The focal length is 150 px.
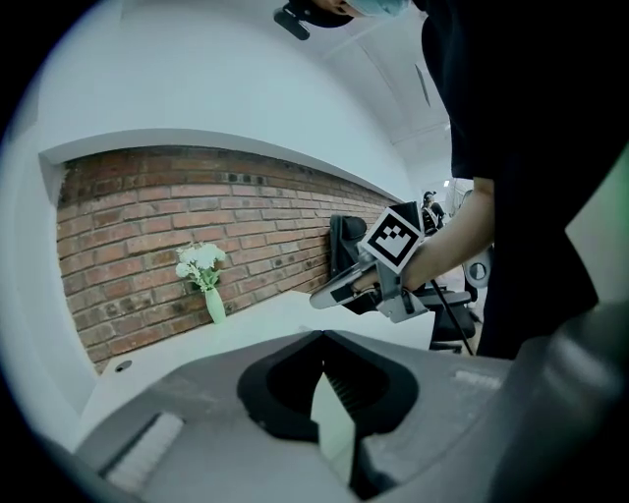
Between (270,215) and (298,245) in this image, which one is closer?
(270,215)

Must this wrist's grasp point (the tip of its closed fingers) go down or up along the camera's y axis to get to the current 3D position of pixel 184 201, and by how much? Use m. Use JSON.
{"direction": "up", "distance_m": 0.249}

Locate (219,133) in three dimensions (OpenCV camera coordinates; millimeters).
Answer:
(-340, -426, 369)

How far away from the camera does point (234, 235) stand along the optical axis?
0.548 meters

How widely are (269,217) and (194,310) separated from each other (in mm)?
500

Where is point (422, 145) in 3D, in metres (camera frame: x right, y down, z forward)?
(2.162, -2.298, 2.283)

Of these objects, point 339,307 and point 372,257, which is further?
point 339,307

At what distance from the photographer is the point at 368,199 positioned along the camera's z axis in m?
1.492

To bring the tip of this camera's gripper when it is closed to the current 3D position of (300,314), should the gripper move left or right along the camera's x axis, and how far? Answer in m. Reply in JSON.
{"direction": "left", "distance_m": 0.065}

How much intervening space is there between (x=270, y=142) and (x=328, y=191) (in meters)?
0.563

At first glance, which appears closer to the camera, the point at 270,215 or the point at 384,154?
the point at 270,215

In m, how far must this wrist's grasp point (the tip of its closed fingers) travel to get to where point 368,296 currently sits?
0.150

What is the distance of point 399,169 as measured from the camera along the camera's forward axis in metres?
2.285

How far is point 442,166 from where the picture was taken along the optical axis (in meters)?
2.431

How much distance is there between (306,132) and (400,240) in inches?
32.46

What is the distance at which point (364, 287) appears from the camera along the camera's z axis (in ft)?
0.657

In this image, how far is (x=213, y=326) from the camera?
426mm

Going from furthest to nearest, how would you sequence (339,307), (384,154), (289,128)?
(384,154) → (289,128) → (339,307)

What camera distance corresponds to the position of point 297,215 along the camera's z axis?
791 mm

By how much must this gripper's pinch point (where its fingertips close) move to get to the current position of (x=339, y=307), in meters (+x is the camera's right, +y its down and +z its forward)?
(0.062, 0.114, 0.358)

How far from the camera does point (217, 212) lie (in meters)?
0.501

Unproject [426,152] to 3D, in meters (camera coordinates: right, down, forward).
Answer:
(2.296, -2.205, 2.361)

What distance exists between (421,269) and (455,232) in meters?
0.076

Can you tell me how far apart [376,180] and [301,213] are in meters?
1.013

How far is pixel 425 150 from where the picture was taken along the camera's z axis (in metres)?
2.336

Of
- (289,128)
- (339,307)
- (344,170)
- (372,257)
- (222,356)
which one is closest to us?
(222,356)

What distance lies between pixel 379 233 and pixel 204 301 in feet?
1.935
